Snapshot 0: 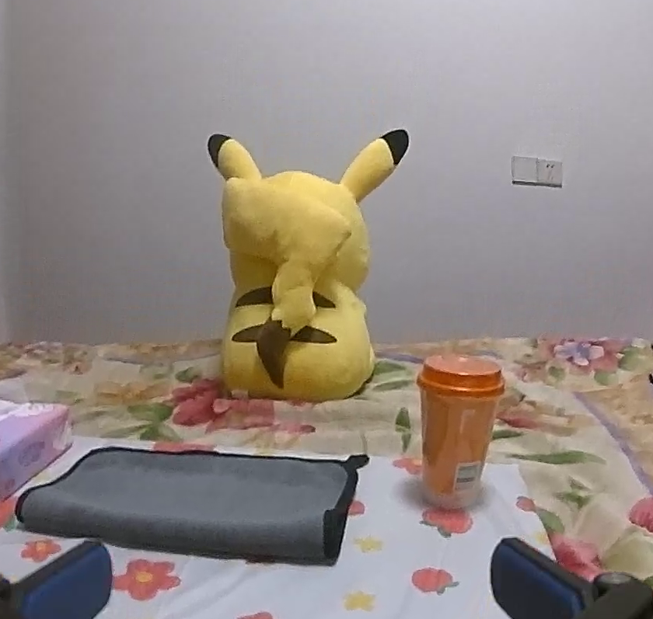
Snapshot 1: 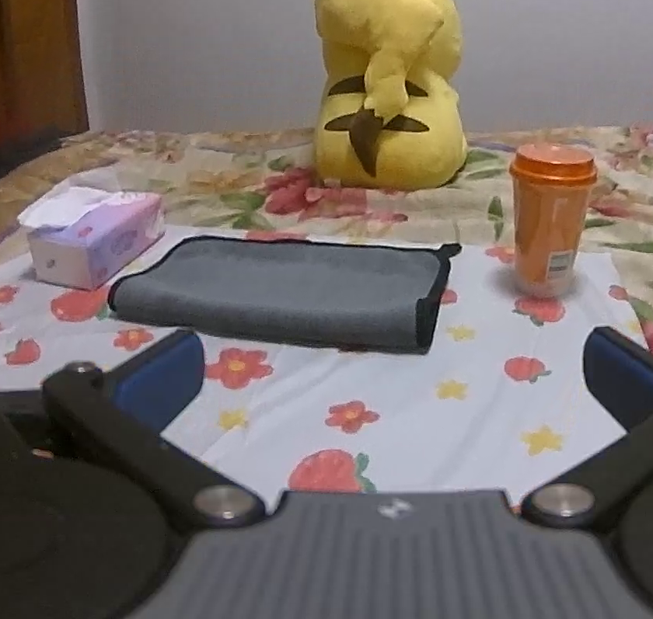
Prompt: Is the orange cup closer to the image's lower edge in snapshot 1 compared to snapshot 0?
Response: no

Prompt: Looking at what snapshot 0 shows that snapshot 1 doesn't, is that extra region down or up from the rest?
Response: up

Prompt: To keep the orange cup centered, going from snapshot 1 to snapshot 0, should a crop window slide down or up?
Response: down

